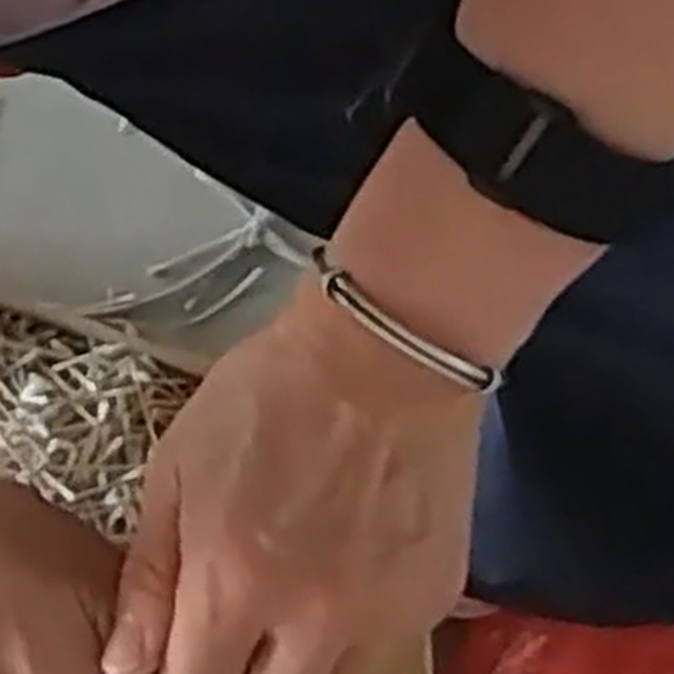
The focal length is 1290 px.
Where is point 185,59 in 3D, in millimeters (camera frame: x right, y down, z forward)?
(-52, -95, 434)

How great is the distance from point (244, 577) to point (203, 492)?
0.024 m

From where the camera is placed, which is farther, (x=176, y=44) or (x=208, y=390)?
(x=176, y=44)

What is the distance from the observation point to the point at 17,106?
909 millimetres

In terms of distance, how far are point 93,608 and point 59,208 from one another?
603 mm

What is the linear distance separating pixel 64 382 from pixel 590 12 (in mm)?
603

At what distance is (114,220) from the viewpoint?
2.958ft

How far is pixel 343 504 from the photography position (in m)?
0.324

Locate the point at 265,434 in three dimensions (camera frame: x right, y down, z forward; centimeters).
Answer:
(-1.8, 2.5, 32.7)

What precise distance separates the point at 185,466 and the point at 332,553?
44mm

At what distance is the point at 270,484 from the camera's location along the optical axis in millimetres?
321

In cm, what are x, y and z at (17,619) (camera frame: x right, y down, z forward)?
(-8.2, 7.2, 32.7)

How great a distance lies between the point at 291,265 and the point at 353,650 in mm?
582

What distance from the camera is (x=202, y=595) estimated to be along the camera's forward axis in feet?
1.048

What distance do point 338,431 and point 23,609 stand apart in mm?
93

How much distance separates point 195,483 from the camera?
0.327 m

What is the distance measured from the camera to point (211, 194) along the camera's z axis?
0.907 meters

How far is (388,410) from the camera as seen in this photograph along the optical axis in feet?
1.091

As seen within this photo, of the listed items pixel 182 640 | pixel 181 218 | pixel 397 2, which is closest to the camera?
pixel 182 640

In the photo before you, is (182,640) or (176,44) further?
(176,44)

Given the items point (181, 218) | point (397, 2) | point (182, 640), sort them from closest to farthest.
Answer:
point (182, 640) < point (397, 2) < point (181, 218)

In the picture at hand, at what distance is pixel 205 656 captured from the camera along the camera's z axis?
321 mm
